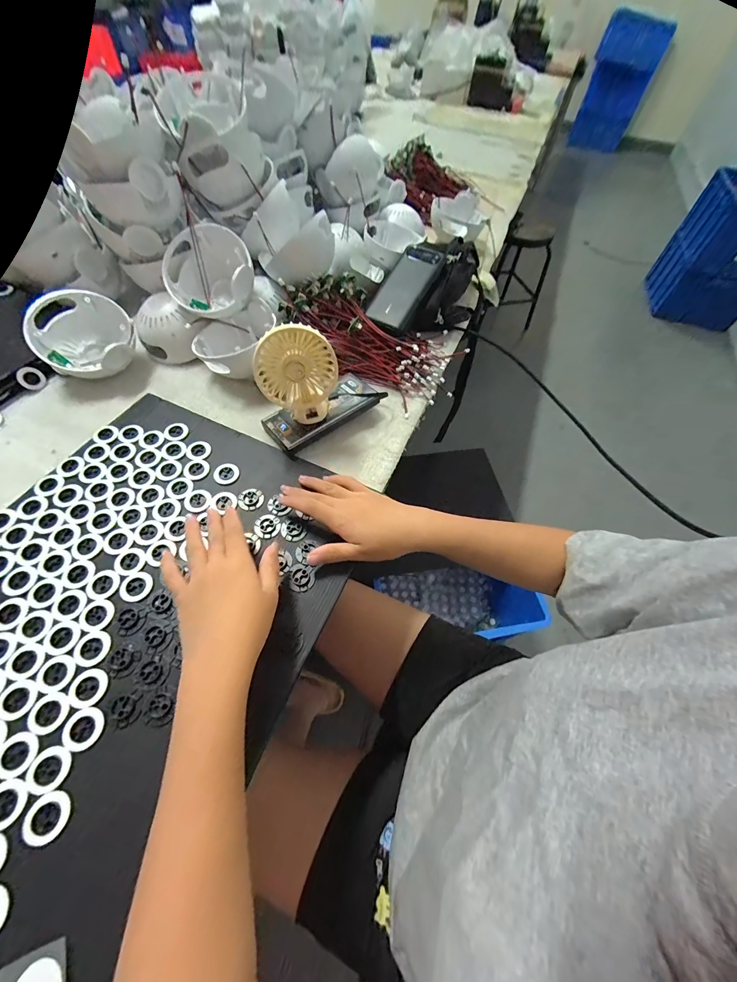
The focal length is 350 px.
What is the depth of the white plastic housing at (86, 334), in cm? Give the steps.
Edge pixels: (23, 334), (136, 335)
Physical size ≈ 15.2 cm
Size in the image = √((136 − 23)² + (335 − 334)²) = 113 px
Depth = focal length × physical size ÷ size in the image = 350 × 15.2 ÷ 113 = 47.1 cm
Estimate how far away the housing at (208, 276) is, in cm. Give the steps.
Edge pixels: (207, 221), (207, 318)
Physical size ≈ 13.3 cm
Size in the image = 318 − 221 = 97 px
Depth = focal length × physical size ÷ size in the image = 350 × 13.3 ÷ 97 = 48.0 cm
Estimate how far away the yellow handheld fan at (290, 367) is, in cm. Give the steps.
Edge pixels: (300, 324), (300, 424)
Physical size ≈ 11.1 cm
Size in the image = 424 − 324 = 100 px
Depth = focal length × physical size ÷ size in the image = 350 × 11.1 ÷ 100 = 38.9 cm
